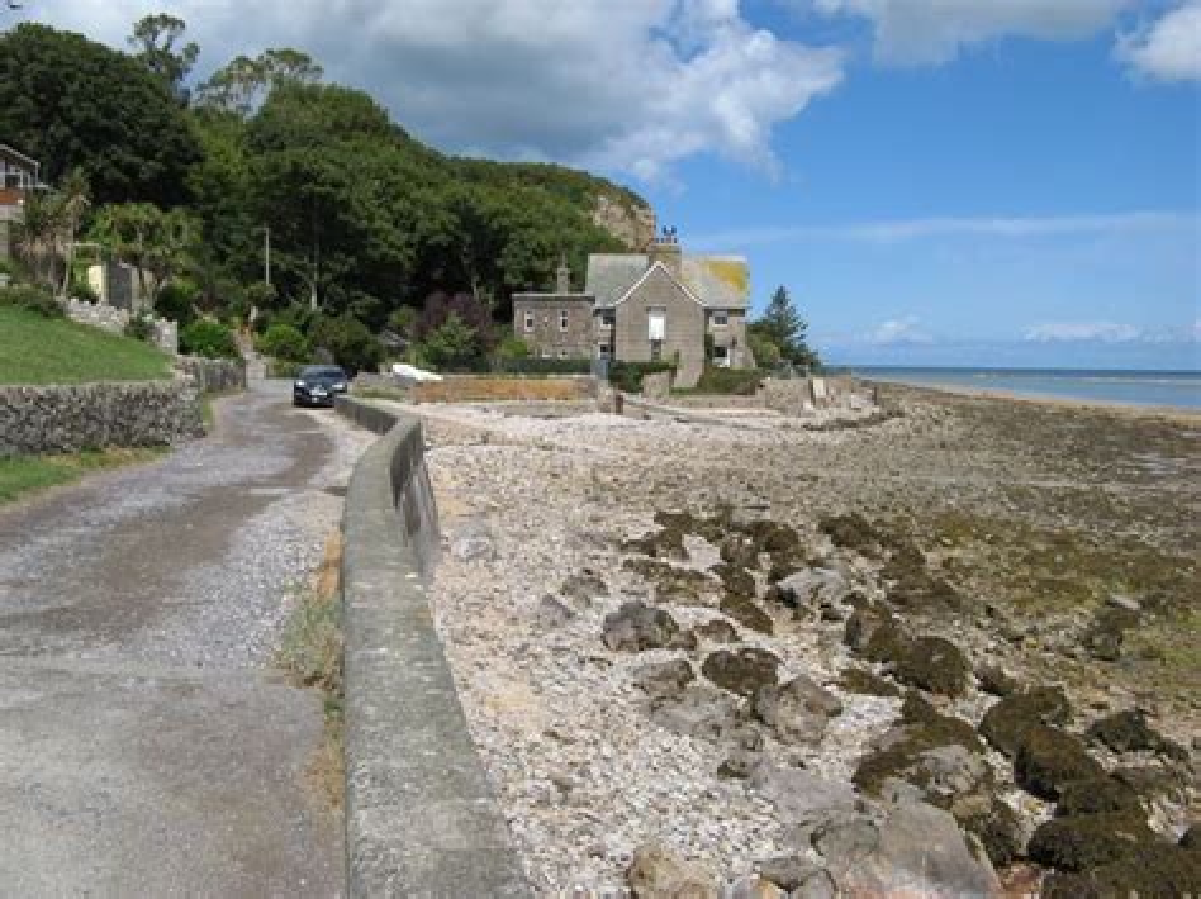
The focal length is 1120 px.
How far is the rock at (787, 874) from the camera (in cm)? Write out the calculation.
Endpoints: (760, 877), (823, 870)
True size ≈ 36.1 cm
Apparent size = √((823 - 760)² + (877 - 870)²) = 63 px
Depth = focal length × true size / apparent size = 1120 × 36.1 / 63 = 641.8 cm
